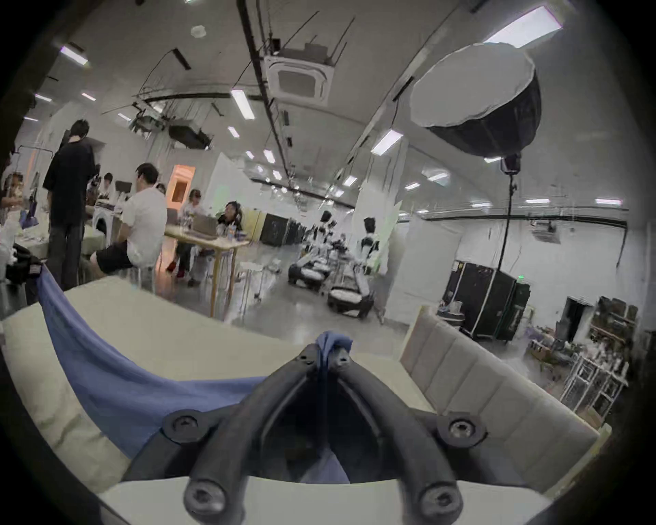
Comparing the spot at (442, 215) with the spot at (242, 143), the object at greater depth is the spot at (442, 215).
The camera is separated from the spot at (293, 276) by 364 centimeters.
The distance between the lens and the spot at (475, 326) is 290 centimeters.
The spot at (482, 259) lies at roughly 539 centimeters from the camera.
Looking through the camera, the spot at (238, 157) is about 685 centimeters away.
